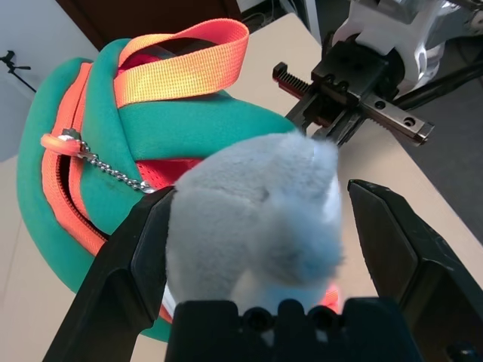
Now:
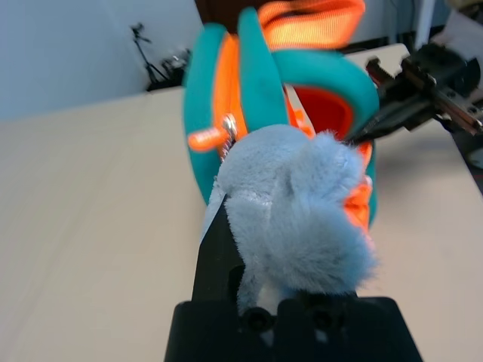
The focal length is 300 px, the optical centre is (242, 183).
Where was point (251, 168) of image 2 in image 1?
moved
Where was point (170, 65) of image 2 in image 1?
hidden
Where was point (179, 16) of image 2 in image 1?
[54, 31]
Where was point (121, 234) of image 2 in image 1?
hidden
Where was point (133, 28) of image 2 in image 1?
[3, 59]
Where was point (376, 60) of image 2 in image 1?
[284, 67]
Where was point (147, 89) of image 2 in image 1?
hidden
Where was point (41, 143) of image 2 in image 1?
out of view
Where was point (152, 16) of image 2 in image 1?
[20, 39]
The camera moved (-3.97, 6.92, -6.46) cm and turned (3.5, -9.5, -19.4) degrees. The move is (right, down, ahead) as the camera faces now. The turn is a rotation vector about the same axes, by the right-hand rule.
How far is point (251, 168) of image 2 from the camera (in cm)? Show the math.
In image 1: it moved, so can't triangulate
Estimated depth ≈ 9.9 cm
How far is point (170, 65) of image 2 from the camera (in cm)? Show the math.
In image 1: hidden, so can't triangulate
Estimated depth ≈ 219.8 cm
